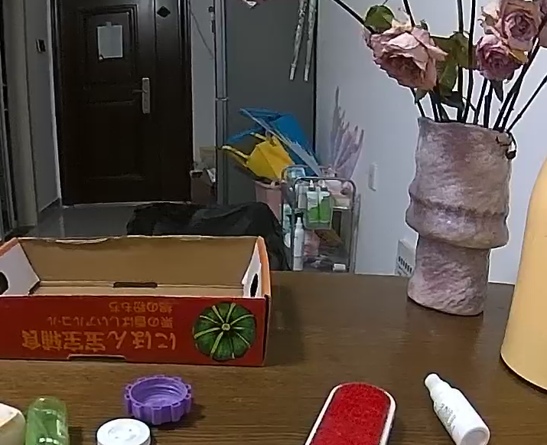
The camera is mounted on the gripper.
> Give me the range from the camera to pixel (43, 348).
Around 517 millimetres.
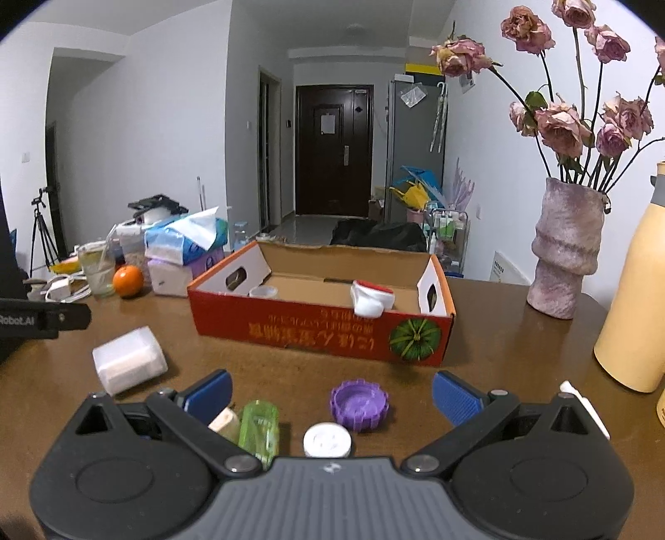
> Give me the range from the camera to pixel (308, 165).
Around 4506 millimetres.
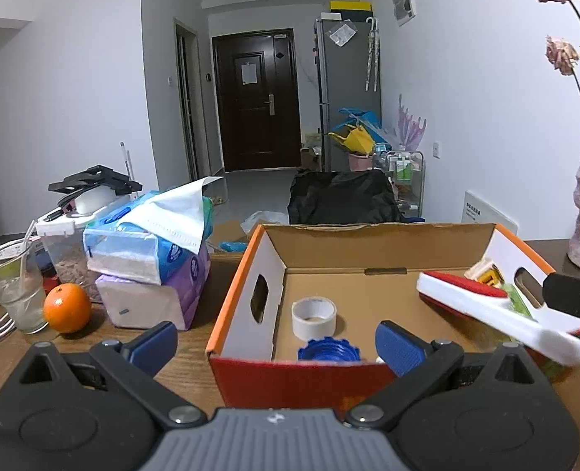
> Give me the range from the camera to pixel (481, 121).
Around 1104 millimetres.
